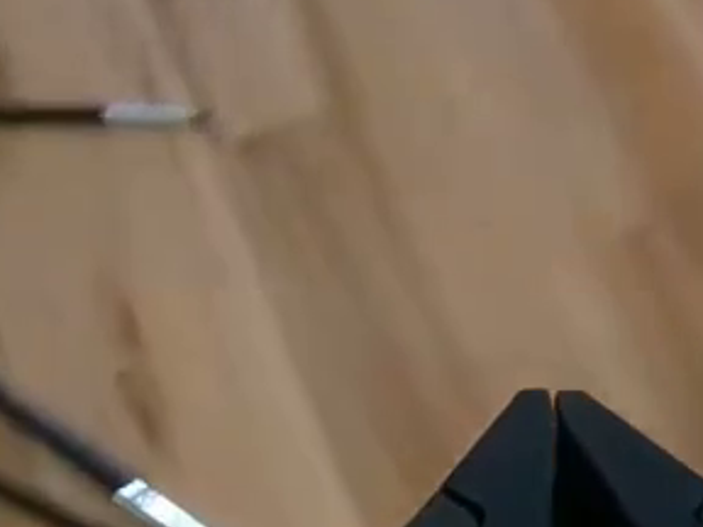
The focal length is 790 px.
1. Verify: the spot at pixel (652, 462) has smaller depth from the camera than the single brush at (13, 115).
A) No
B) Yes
B
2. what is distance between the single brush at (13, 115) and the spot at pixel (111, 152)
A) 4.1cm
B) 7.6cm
A
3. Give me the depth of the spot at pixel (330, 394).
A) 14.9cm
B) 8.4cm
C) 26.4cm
C
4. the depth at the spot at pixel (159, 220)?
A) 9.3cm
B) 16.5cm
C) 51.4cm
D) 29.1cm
D
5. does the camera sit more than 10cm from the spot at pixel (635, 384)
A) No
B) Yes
B
